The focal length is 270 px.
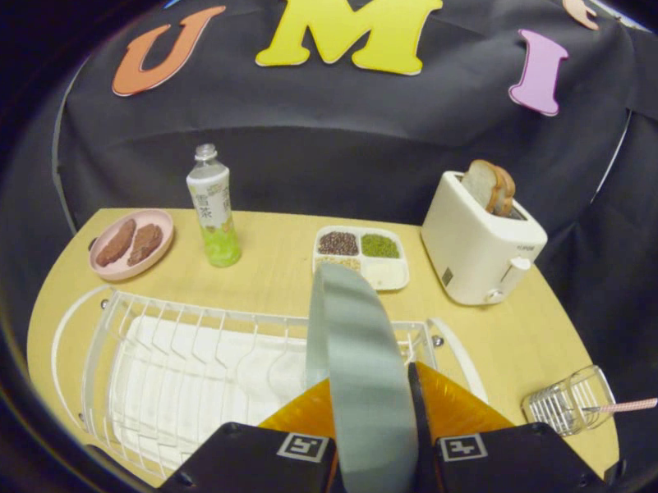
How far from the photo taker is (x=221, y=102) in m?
0.459

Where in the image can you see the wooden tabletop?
(515, 331)

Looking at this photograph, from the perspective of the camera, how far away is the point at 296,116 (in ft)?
1.616

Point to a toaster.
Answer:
[481, 245]

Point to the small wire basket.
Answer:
[568, 409]

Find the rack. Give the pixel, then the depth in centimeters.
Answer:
(186, 364), 27.0 centimeters

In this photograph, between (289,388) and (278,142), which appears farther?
(278,142)

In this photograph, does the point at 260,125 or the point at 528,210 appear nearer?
the point at 260,125

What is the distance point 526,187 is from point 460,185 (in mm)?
379

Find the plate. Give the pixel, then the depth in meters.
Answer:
(362, 389), 0.084 meters

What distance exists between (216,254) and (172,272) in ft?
0.335

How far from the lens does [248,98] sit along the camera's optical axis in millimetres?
459

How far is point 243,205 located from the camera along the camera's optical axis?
25.08 inches

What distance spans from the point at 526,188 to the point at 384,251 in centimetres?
48.7

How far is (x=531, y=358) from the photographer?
11.69 inches

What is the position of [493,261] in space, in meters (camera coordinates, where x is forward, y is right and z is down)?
(0.318, 0.227, 0.021)

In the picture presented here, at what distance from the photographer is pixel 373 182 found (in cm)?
59.5

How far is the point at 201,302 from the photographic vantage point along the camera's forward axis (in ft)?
1.222

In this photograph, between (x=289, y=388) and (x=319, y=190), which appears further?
(x=319, y=190)

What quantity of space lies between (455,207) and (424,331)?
0.763 feet

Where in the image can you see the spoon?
[622, 406]

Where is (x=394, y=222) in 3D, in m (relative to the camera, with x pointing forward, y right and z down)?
(0.665, 0.167, -0.072)

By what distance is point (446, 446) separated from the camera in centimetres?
5.1
